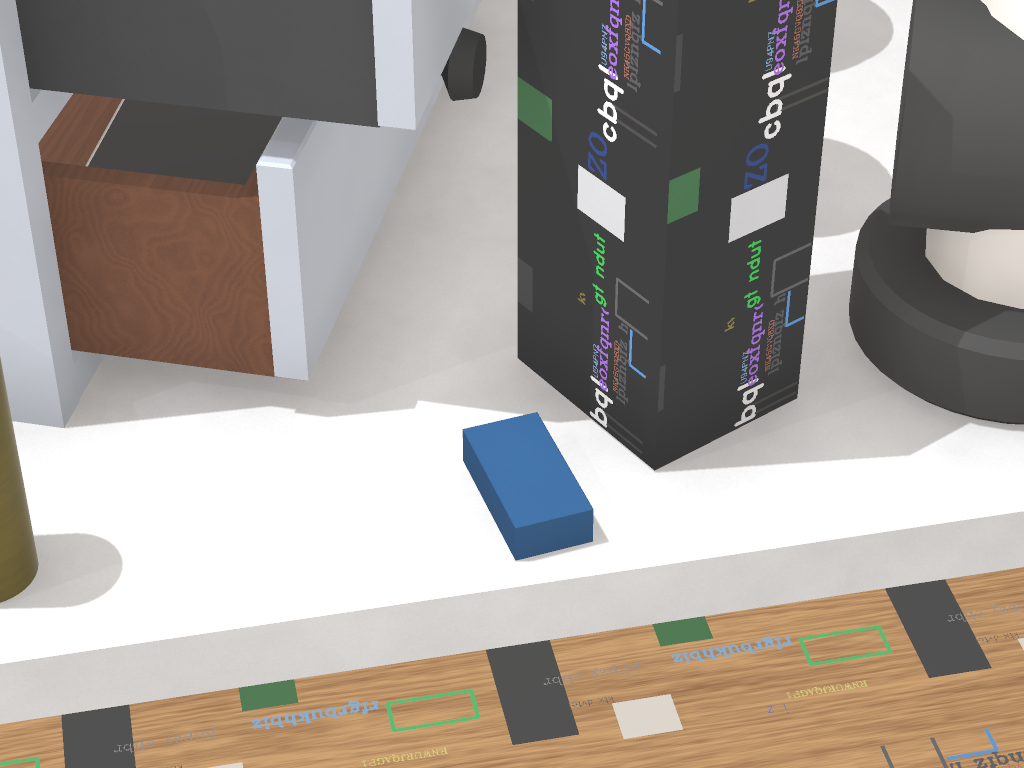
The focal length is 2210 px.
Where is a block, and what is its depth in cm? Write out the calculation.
Location: (527, 486)
Opposite edges: (487, 506), (567, 464)
Size in pixels = √((567 - 487)² + (506 - 464)²) = 90 px
Actual size ≈ 3.0 cm
Distance = focal length × actual size / size in pixels = 2210 × 3.0 / 90 = 73.7 cm
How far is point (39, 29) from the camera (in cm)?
69.0
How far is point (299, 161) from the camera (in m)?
0.707
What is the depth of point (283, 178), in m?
0.703
